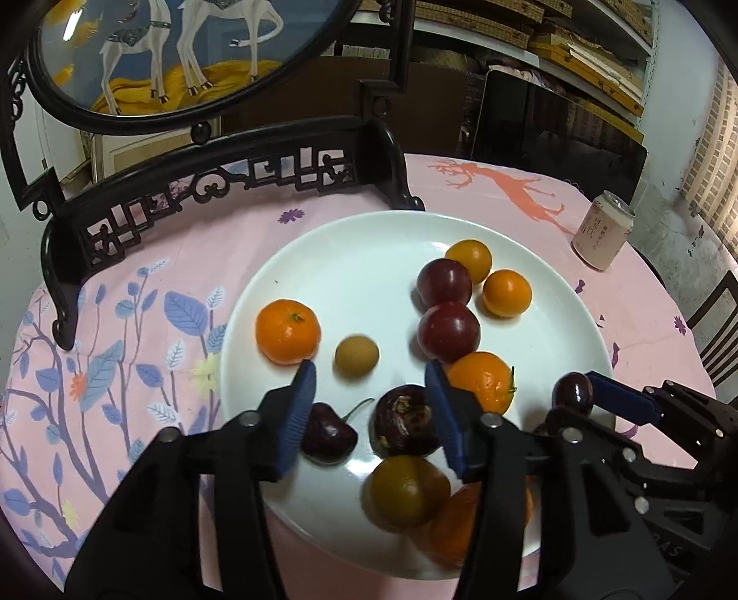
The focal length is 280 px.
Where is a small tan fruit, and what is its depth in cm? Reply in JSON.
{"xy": [356, 357], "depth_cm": 14.8}
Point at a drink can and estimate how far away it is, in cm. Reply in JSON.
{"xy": [602, 238], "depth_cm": 25.0}
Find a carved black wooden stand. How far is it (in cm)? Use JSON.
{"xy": [222, 180], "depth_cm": 23.3}
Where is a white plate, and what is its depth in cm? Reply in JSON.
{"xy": [351, 259], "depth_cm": 21.7}
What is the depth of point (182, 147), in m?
0.181
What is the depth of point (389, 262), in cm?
22.5
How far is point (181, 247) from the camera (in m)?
0.224
